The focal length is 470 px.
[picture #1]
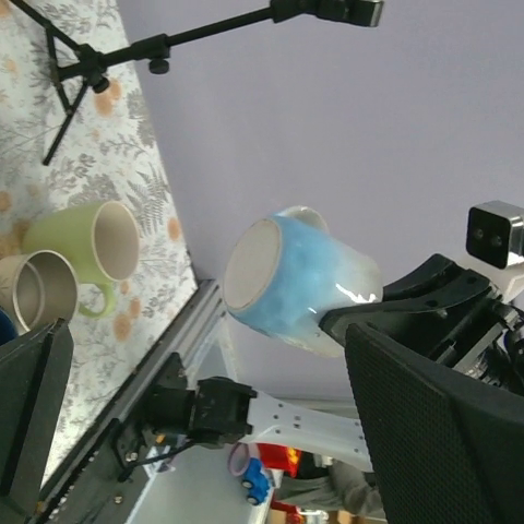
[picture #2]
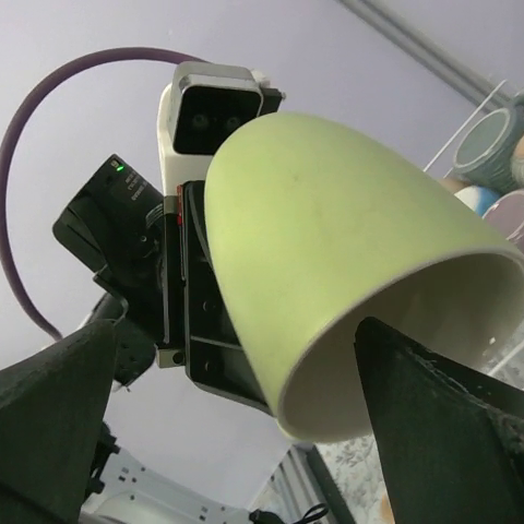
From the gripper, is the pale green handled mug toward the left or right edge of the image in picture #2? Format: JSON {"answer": "right"}
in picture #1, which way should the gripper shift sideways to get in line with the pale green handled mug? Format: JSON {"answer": "left"}
